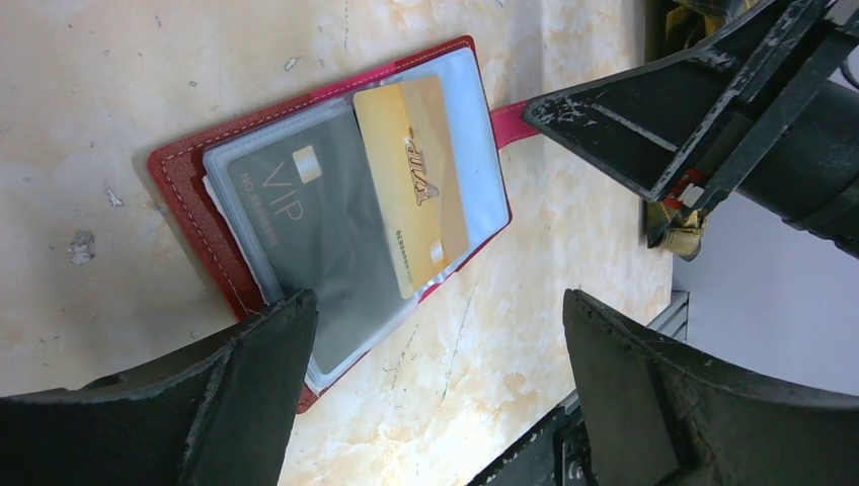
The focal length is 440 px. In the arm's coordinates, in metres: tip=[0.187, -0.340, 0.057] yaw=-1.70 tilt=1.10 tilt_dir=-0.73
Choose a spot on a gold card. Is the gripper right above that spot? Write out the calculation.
Gold card: at (401, 111)
Spot straight below the gripper: (369, 289)
Offset right in the picture ≈ 0.012 m
Offset up in the picture ≈ 0.071 m
Picture right, in the arm's axes = (cos(yaw), sin(yaw)) = (cos(-1.70), sin(-1.70)) = (-0.129, -0.992)
Picture up, in the arm's axes = (-sin(yaw), cos(yaw)) = (0.992, -0.129)
Move = offset right × picture right + offset up × picture up = 0.012 × (-0.129, -0.992) + 0.071 × (0.992, -0.129) = (0.069, -0.021) m
Target = tip + move = (0.187, -0.340) + (0.069, -0.021) = (0.256, -0.361) m
Length of the move = √(0.069² + (-0.021)²) = 0.072 m
Lined up (within 0.02 m)? 0.072 ≥ 0.02, so no
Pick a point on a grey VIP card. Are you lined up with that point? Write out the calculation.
Grey VIP card: at (302, 179)
Spot straight below the gripper: (369, 289)
Offset right in the picture ≈ -0.032 m
Offset up in the picture ≈ 0.041 m
Picture right, in the arm's axes = (cos(yaw), sin(yaw)) = (cos(-1.70), sin(-1.70)) = (-0.129, -0.992)
Picture up, in the arm's axes = (-sin(yaw), cos(yaw)) = (0.992, -0.129)
Move = offset right × picture right + offset up × picture up = -0.032 × (-0.129, -0.992) + 0.041 × (0.992, -0.129) = (0.045, 0.026) m
Target = tip + move = (0.187, -0.340) + (0.045, 0.026) = (0.232, -0.314) m
Length of the move = √(0.045² + 0.026²) = 0.052 m
Lined up (within 0.02 m)? 0.052 ≥ 0.02, so no
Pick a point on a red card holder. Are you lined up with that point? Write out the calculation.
Red card holder: at (174, 164)
Spot straight below the gripper: (369, 289)
Offset right in the picture ≈ -0.068 m
Offset up in the picture ≈ 0.043 m
Picture right, in the arm's axes = (cos(yaw), sin(yaw)) = (cos(-1.70), sin(-1.70)) = (-0.129, -0.992)
Picture up, in the arm's axes = (-sin(yaw), cos(yaw)) = (0.992, -0.129)
Move = offset right × picture right + offset up × picture up = -0.068 × (-0.129, -0.992) + 0.043 × (0.992, -0.129) = (0.051, 0.062) m
Target = tip + move = (0.187, -0.340) + (0.051, 0.062) = (0.238, -0.278) m
Length of the move = √(0.051² + 0.062²) = 0.080 m
Lined up (within 0.02 m)? 0.080 ≥ 0.02, so no
